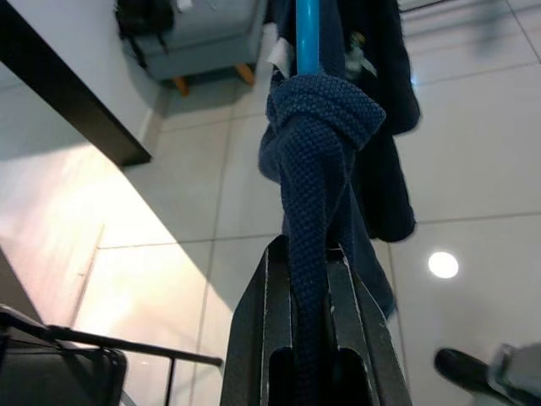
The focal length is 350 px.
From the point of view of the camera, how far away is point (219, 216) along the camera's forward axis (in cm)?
104.3

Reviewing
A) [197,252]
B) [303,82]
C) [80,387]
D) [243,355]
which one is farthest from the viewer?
[197,252]

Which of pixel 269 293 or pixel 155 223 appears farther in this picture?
pixel 155 223

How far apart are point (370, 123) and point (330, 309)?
46mm

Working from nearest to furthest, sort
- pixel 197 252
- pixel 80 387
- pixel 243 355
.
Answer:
pixel 243 355 < pixel 80 387 < pixel 197 252

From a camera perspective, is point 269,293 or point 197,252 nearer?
point 269,293

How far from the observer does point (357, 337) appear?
0.066 metres

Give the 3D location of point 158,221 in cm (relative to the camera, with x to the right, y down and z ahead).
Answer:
(-36.1, 6.3, 109.1)

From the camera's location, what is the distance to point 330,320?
2.72 inches

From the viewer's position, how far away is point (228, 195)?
3.522 ft

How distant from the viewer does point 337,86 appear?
8.4 centimetres

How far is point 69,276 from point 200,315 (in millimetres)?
492

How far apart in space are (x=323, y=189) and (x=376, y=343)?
0.116 feet

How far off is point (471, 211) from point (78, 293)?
114.3 cm

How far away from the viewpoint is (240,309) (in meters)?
0.075

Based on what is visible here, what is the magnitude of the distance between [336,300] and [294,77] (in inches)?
2.27

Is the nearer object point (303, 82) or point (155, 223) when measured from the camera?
point (303, 82)

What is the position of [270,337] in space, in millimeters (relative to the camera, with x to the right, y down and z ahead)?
(0, 26, 65)

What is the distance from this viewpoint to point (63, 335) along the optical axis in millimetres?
525

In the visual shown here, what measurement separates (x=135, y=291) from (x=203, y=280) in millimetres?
211

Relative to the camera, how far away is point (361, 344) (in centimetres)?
6.5

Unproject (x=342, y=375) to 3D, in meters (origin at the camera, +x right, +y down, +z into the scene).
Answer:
(0.014, 0.033, 0.066)

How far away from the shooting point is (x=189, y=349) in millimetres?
866
